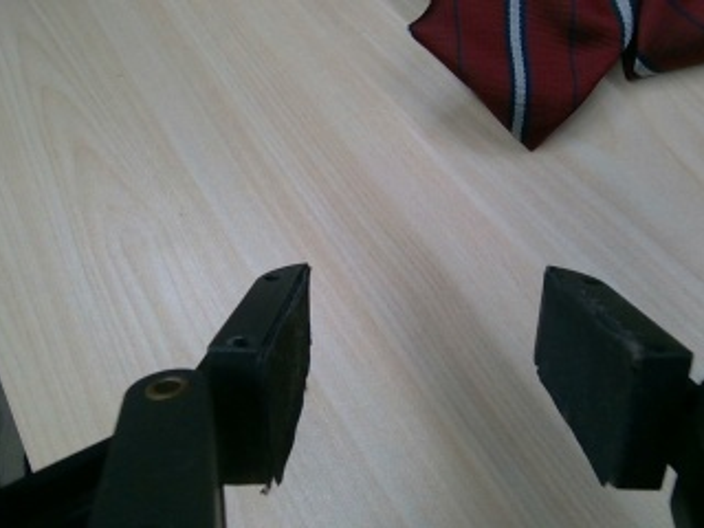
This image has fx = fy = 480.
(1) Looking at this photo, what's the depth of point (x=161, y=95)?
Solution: 21.6cm
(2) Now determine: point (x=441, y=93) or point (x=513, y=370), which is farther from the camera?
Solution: point (x=441, y=93)
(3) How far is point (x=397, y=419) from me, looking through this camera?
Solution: 15.6cm
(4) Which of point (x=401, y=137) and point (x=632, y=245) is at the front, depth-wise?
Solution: point (x=632, y=245)
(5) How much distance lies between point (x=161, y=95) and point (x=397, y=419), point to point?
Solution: 17.1cm
